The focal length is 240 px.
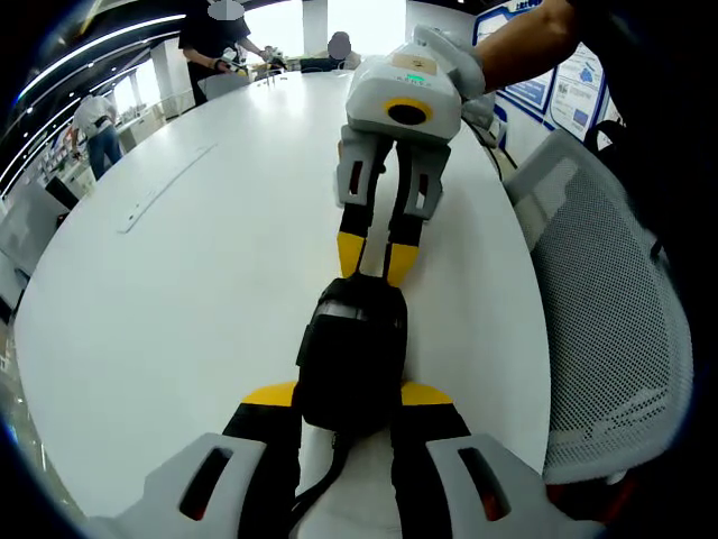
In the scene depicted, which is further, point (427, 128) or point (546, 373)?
point (546, 373)

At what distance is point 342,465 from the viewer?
0.393 ft

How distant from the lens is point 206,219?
0.836 feet

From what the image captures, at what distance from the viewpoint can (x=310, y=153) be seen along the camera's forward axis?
0.351m

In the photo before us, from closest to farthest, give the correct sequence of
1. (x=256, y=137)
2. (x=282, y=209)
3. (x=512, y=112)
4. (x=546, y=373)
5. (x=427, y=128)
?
(x=427, y=128) < (x=546, y=373) < (x=282, y=209) < (x=256, y=137) < (x=512, y=112)

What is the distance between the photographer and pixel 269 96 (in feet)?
2.226

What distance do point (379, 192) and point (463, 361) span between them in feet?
0.717

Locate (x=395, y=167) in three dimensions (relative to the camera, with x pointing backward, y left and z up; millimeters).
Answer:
(-330, -61, 160)

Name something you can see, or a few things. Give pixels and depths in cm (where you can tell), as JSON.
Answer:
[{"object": "case", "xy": [353, 355], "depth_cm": 9.0}, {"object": "grey mesh chair", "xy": [606, 337]}]

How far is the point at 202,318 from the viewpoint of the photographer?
18.1 cm

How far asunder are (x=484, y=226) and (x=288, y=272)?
0.238 m

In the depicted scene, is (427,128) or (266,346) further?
(266,346)

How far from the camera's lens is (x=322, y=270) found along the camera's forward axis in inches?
8.51

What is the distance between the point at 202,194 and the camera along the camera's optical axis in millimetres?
288

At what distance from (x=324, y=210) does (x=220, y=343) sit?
179 millimetres

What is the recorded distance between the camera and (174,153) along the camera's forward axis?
0.403 m

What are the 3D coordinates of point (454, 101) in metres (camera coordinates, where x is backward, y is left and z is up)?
(-0.101, -0.058, 0.099)

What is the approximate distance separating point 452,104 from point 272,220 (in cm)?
21.5
